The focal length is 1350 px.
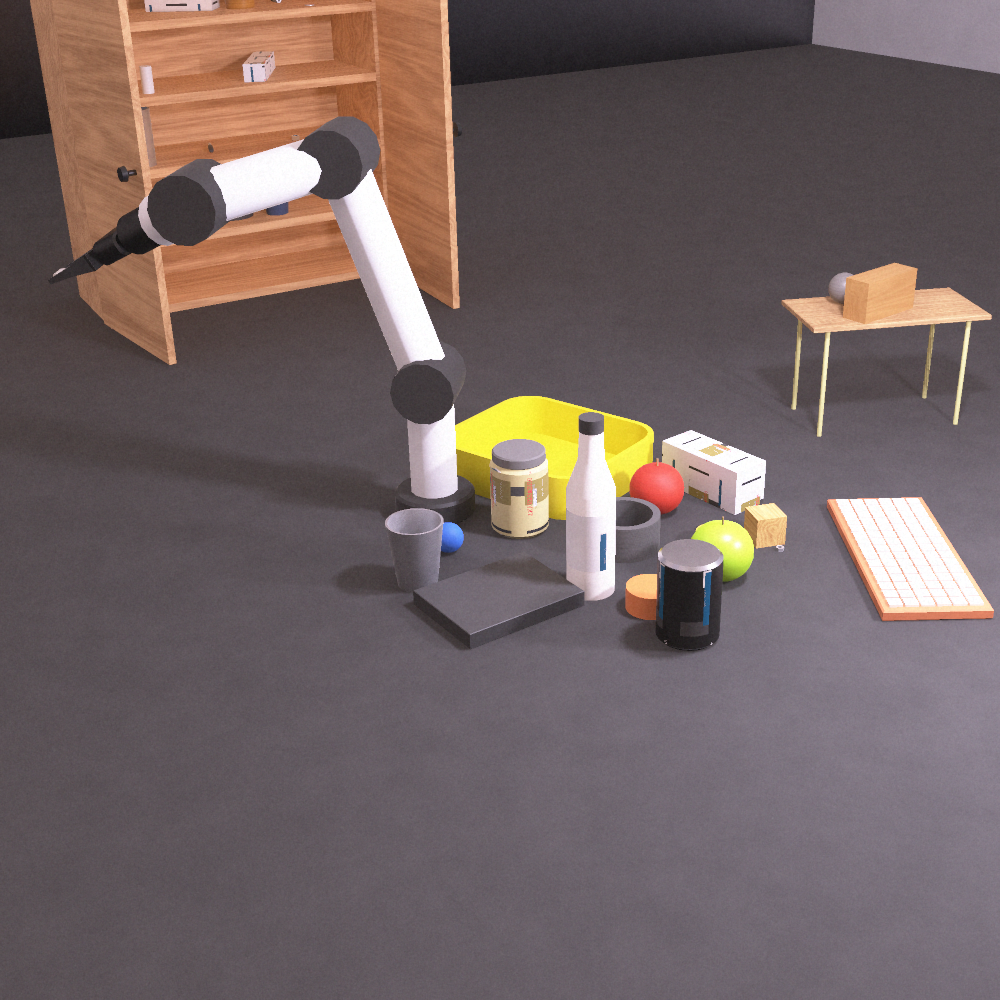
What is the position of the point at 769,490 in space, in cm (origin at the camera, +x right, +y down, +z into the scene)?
(38.3, -1.3, 191.3)

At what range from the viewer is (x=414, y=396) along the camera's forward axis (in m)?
1.759

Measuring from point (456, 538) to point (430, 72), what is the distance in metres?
1.154

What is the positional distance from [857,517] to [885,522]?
3.8cm

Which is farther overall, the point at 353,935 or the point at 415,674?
the point at 415,674

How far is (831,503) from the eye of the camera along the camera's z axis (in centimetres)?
184.0

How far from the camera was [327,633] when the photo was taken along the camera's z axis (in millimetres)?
1598

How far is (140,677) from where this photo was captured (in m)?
1.524

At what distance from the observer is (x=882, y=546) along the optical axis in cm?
172.1

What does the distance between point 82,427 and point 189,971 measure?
1.250 metres

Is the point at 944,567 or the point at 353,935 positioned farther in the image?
the point at 944,567

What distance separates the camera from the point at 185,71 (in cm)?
276.1

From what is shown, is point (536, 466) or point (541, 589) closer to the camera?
point (541, 589)

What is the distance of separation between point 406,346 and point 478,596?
1.149 feet

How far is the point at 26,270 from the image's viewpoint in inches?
118.45

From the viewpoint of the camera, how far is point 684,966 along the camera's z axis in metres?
1.115

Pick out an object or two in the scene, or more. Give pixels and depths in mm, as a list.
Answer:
- box [716,471]: 1849 mm
- block [879,293]: 1993 mm

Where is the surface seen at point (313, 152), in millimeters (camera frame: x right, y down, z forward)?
(-227, -422, 1637)
